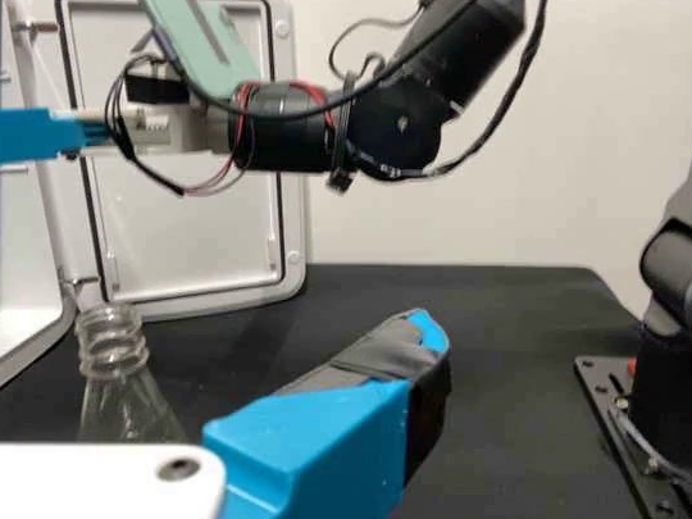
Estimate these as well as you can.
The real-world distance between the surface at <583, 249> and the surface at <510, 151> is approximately 17.9 centimetres.
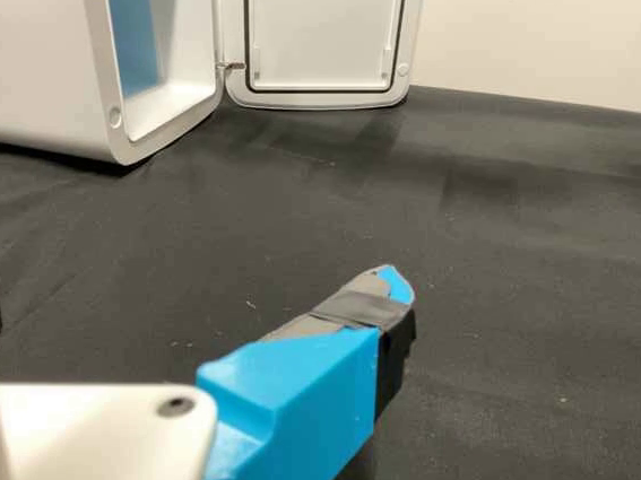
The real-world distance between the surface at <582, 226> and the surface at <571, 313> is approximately 13.9 centimetres.
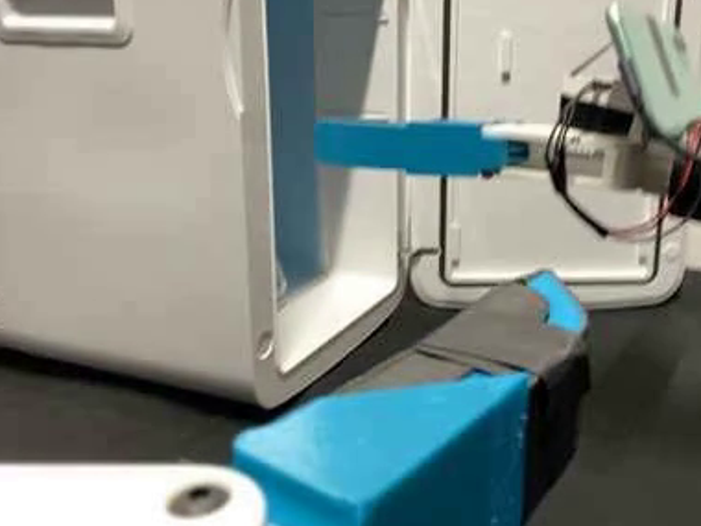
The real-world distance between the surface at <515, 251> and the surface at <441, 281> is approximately 7.4 centimetres.
